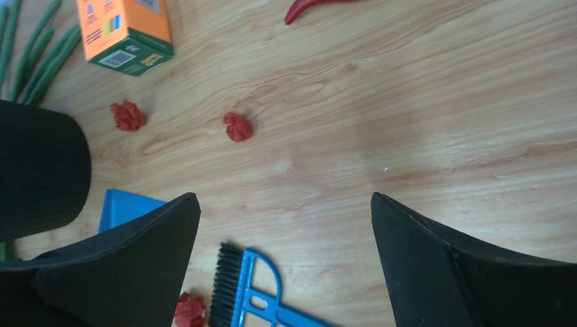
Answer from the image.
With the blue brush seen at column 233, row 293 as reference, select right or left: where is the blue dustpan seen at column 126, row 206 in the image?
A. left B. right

A. left

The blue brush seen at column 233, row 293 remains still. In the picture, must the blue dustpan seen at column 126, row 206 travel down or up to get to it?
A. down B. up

A. down

